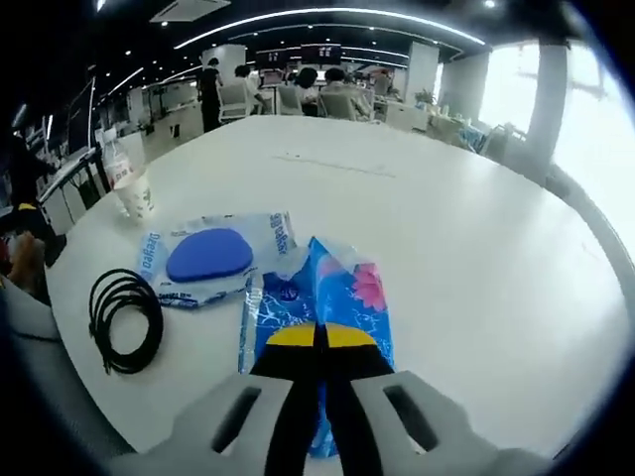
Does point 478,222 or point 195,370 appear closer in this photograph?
point 195,370

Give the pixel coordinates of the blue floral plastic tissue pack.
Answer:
[319,297]

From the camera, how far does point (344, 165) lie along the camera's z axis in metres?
0.46

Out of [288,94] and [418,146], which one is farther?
[288,94]

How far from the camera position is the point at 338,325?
0.10 meters

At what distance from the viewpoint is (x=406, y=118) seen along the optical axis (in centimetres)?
249.2

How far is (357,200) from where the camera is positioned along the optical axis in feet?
1.12

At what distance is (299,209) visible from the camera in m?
0.32

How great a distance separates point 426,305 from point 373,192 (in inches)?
9.04

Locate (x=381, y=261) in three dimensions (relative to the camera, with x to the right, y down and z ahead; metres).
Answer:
(0.073, 0.033, 0.243)

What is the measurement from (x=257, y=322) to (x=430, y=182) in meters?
0.45

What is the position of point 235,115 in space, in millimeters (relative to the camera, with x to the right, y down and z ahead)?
(-1189, -1653, 2414)

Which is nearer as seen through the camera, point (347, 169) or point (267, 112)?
point (347, 169)

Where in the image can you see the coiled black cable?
(125, 319)

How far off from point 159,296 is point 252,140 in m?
0.56

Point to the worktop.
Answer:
(446,228)

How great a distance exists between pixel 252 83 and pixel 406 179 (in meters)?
3.02

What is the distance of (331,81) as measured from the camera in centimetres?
175.6

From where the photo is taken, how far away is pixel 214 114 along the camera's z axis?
2726mm

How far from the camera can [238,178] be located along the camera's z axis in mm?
387
